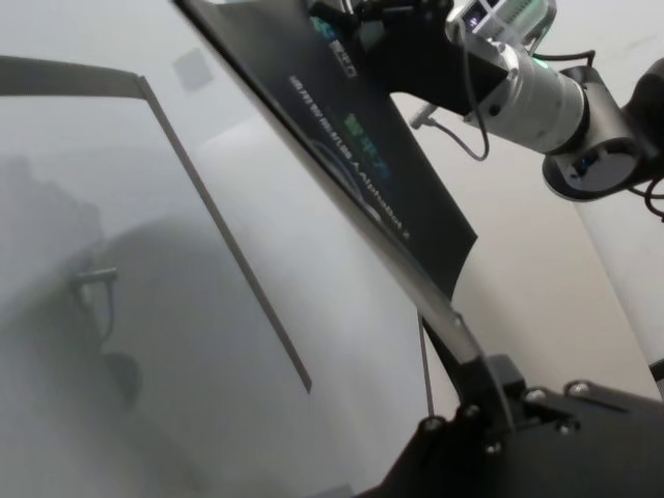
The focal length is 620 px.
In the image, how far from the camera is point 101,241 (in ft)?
0.756

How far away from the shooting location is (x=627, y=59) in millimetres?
1319

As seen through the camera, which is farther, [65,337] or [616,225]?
[616,225]

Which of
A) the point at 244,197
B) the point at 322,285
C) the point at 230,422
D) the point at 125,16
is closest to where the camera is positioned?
the point at 230,422

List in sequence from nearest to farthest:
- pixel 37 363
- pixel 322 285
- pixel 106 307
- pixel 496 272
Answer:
pixel 37 363 → pixel 106 307 → pixel 322 285 → pixel 496 272

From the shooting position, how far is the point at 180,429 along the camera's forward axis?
0.227 meters

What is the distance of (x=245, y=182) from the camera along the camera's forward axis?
0.431 m

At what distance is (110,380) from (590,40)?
1360 millimetres

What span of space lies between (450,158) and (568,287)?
1.209ft

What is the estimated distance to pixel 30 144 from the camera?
21.4 centimetres

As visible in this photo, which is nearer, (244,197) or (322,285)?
(244,197)

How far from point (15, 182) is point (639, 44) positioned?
1402 mm

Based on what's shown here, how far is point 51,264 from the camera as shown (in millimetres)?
198

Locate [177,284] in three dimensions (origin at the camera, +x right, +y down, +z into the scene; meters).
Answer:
(-0.071, 0.010, 0.273)

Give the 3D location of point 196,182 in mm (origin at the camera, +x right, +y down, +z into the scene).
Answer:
(-79, -43, 344)

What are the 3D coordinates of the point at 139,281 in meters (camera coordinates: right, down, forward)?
(-0.078, 0.008, 0.243)

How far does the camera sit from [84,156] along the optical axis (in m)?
0.244

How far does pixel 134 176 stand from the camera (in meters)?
0.277

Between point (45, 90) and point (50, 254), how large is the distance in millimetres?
76

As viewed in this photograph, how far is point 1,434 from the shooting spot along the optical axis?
152 millimetres

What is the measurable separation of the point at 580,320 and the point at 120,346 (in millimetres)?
1246

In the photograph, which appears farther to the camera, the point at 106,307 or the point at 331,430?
the point at 331,430

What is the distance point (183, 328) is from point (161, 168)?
91 mm
